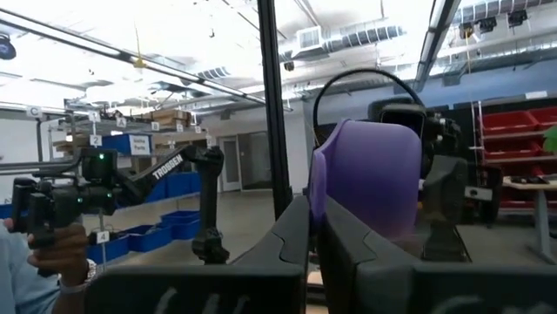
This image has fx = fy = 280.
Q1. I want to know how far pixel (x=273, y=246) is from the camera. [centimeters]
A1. 6.6

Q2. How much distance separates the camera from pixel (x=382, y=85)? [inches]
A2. 188.2

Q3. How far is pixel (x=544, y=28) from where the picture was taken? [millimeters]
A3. 3504

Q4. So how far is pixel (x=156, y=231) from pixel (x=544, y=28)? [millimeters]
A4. 5200

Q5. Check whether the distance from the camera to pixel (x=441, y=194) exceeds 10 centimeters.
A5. Yes.

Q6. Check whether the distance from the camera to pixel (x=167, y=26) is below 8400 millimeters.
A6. Yes.

